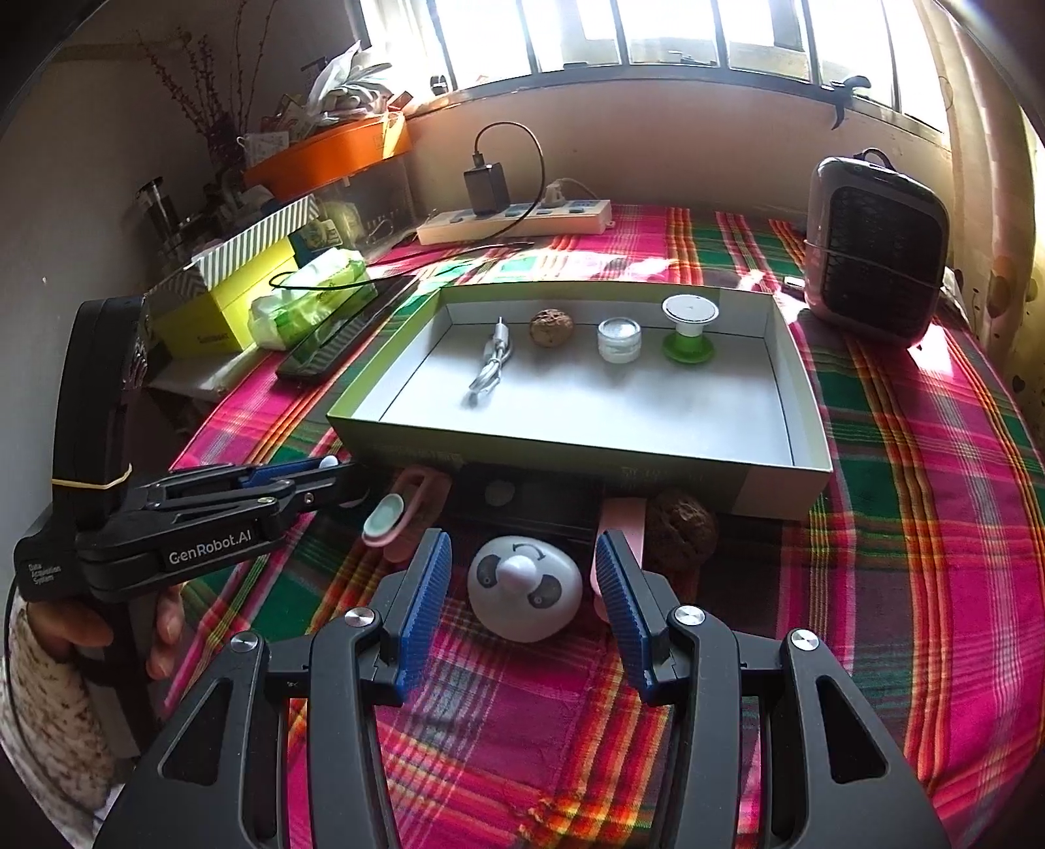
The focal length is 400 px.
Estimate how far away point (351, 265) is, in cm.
38.3
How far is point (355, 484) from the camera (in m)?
0.185
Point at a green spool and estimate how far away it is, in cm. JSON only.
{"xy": [688, 326], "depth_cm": 21.3}
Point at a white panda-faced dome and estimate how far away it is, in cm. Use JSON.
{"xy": [524, 598], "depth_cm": 13.4}
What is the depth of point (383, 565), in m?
0.174
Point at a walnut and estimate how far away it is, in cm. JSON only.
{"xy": [552, 326], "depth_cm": 24.1}
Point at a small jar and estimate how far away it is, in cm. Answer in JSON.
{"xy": [619, 340], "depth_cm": 22.6}
